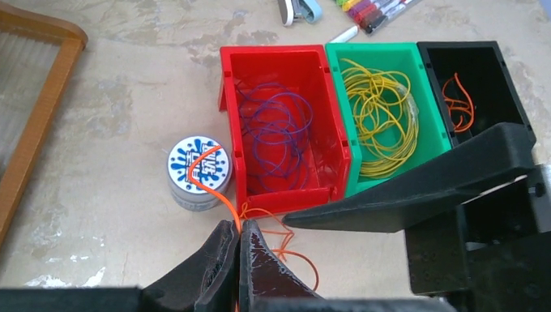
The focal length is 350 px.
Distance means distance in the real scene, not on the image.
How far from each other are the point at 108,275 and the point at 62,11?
0.34 m

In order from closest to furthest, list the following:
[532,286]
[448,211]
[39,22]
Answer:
1. [532,286]
2. [448,211]
3. [39,22]

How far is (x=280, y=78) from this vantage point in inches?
16.89

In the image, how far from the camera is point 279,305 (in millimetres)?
32

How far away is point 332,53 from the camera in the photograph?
15.79 inches

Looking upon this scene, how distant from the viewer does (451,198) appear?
0.16 m

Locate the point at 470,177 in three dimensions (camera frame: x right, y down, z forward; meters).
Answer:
(0.082, 0.009, 0.150)

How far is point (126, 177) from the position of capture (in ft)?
1.25

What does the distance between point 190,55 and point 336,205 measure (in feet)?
1.12

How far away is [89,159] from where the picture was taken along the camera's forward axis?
1.244 feet

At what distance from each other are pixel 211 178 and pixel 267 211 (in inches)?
2.99

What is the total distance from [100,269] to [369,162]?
1.047ft

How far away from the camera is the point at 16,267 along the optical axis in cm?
32.8

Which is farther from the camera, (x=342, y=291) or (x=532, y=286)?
(x=342, y=291)

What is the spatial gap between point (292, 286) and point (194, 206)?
11.61 inches

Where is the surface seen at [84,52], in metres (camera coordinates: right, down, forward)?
(-0.236, -0.128, 0.421)

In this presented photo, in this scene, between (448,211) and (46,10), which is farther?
(46,10)

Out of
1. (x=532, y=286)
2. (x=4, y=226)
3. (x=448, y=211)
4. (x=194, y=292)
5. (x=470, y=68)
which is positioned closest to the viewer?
(x=194, y=292)

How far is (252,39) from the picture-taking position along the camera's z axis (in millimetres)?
482

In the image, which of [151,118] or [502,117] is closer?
[151,118]

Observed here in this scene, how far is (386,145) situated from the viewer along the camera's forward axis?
1.500 ft

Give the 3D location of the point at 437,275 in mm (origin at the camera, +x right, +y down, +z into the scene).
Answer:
(83, 61, 180)

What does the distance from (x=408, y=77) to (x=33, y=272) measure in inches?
18.41
